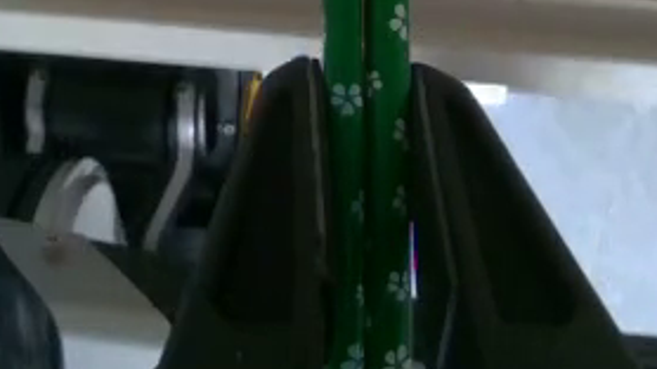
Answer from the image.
Give me the range from the camera to the spot at pixel <492, 31>. Use millimetres. About 322 millimeters
Looking at this photo, would you say the spot at pixel <596, 152> is nearer to the camera than the spot at pixel <575, 17>? Return a boolean. False
In this picture, how far from the camera is the spot at pixel <220, 31>? Use millimetres. About 321 millimeters
What's the as-the-crow-flies distance from the spot at pixel <596, 152> to the spot at pixel <220, 31>? Use millimetres. About 663 millimeters
how far apart the spot at pixel <575, 17> and the spot at pixel <492, 31>
Use millimetres. About 41 millimeters
